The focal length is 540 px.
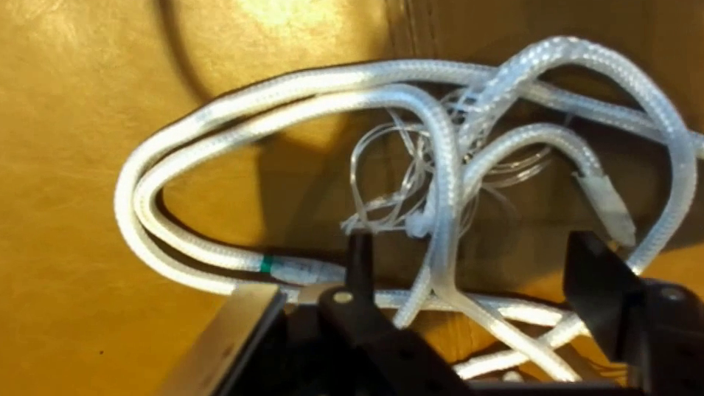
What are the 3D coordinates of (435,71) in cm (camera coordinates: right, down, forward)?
(2.4, -3.6, 15.3)

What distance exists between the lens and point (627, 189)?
0.166 m

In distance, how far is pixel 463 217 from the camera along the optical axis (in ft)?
0.577

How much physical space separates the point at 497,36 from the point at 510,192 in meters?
0.049

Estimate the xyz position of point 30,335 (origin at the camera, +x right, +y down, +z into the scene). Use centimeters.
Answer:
(-12.0, 5.2, 20.9)

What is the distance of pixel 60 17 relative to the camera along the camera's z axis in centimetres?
16.1

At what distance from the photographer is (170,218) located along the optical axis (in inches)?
7.34

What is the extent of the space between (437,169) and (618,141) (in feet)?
0.185

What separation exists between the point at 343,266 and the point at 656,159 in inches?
4.17

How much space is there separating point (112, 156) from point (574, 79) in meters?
0.145

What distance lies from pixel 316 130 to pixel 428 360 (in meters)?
0.094

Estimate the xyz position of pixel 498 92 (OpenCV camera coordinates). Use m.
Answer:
(0.041, -0.030, 0.151)

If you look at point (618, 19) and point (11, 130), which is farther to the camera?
point (11, 130)

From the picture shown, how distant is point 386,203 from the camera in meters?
0.176

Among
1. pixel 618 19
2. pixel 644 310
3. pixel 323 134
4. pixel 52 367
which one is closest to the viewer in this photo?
pixel 644 310

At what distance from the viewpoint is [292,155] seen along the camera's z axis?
0.173m

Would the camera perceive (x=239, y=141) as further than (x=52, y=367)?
No

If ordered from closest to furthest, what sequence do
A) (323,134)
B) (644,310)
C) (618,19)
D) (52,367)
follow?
(644,310) < (618,19) < (323,134) < (52,367)

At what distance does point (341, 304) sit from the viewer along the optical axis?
11.7 centimetres

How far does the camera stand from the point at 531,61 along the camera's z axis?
0.482ft

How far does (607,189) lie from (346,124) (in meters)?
0.083

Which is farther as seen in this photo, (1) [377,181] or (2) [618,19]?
(1) [377,181]

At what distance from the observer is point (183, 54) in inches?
6.40
